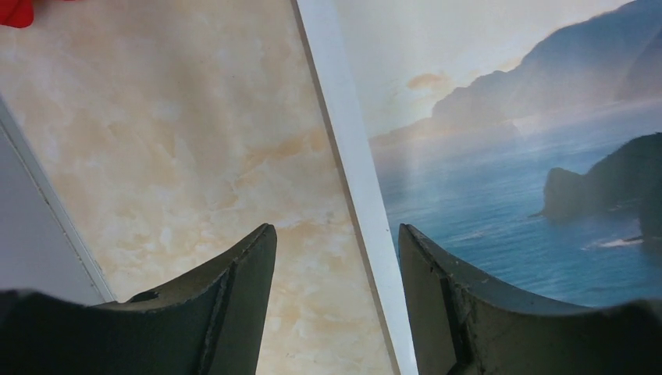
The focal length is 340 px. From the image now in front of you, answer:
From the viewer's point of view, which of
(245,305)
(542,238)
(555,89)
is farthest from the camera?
(542,238)

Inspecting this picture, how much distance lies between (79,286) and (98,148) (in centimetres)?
10.3

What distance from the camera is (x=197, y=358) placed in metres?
0.066

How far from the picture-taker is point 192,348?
0.064 metres

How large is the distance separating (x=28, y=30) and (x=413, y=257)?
22.7 centimetres

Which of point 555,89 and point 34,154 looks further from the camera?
point 34,154

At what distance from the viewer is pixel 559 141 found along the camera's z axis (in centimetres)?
18.0

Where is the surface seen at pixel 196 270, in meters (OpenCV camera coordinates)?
(-0.039, 0.023, 0.094)

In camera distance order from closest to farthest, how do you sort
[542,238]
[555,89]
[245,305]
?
[245,305], [555,89], [542,238]

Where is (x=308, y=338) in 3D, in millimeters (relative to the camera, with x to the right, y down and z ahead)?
(-19, 104, 232)

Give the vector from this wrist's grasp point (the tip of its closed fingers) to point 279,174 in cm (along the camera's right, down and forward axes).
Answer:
(-3.3, -2.7, 4.7)

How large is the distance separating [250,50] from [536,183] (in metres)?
0.172

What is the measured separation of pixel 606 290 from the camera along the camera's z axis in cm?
20.6

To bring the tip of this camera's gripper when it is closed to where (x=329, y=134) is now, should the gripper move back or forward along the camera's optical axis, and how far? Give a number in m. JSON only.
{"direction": "forward", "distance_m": 0.038}

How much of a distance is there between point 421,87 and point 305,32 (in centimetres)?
6.6

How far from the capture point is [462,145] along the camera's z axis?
0.184 m

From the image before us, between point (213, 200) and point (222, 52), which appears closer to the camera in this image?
point (222, 52)

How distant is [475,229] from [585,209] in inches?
2.45

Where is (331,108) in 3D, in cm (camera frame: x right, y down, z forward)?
(-0.3, -4.3, 18.3)

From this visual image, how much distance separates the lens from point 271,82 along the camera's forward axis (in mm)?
180

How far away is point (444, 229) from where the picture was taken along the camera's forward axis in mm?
200

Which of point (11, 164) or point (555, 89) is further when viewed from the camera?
point (11, 164)

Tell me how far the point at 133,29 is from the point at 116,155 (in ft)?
0.236

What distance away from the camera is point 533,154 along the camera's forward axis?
7.20 inches

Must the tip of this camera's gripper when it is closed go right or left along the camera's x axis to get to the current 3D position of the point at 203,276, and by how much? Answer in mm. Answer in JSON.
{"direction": "left", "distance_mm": 35}

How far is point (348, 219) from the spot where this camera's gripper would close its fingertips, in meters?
0.054

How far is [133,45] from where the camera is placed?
6.98 inches
